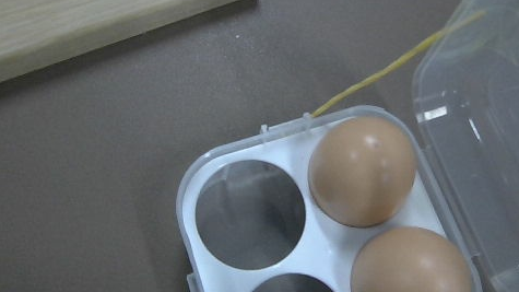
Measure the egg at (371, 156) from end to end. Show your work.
Real span: about 4.4 cm
Endpoints: (331, 217), (394, 123)
Apparent span = sqrt((394 - 331)^2 + (217 - 123)^2) = 113 px
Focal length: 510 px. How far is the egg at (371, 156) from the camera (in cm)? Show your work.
Depth = focal length * real span / apparent span = 510 * 4.4 / 113 = 19.9 cm
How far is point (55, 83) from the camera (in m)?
0.229
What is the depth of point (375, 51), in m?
0.274
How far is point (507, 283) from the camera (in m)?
0.193
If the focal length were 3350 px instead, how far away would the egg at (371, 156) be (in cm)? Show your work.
Depth = focal length * real span / apparent span = 3350 * 4.4 / 113 = 130.4 cm
